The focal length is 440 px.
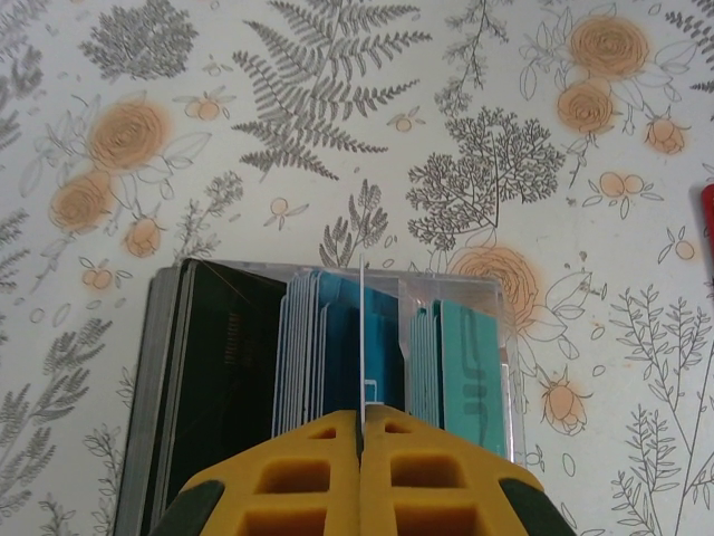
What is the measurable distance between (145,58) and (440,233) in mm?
184

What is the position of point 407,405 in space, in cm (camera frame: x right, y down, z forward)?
(1.7, 4.2, 13.5)

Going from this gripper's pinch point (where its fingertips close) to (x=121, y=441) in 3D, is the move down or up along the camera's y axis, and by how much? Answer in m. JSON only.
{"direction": "down", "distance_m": 0.037}

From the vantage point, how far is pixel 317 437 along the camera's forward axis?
0.08 m

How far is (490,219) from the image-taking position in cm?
20.2

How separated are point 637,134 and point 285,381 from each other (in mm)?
205

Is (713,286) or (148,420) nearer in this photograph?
(148,420)

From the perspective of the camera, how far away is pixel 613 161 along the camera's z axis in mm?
208

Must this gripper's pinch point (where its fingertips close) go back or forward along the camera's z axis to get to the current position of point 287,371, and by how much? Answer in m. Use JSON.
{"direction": "forward", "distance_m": 0.029}

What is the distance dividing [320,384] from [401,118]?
14.8cm

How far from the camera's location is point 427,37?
0.763ft

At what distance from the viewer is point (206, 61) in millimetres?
233

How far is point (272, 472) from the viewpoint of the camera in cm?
7.0

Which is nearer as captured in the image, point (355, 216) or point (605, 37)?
point (355, 216)

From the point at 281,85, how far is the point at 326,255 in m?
0.10

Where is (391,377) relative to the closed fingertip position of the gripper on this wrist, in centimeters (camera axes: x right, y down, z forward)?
(1.1, 0.0, 4.8)

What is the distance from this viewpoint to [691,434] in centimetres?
17.3

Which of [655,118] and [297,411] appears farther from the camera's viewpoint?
[655,118]

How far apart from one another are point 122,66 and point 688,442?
31.9 cm

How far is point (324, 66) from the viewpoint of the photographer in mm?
230

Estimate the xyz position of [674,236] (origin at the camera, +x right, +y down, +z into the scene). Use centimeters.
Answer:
(14.6, -1.5, 19.6)

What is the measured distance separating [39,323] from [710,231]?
11.99 inches

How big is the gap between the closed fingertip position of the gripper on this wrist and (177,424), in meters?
0.05

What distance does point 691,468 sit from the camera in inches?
6.69

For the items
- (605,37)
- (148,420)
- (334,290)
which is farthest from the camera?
(605,37)

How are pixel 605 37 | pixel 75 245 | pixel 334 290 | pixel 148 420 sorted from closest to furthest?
pixel 148 420 → pixel 334 290 → pixel 75 245 → pixel 605 37

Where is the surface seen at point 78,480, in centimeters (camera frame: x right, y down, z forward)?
(-11.1, 8.6, 17.7)
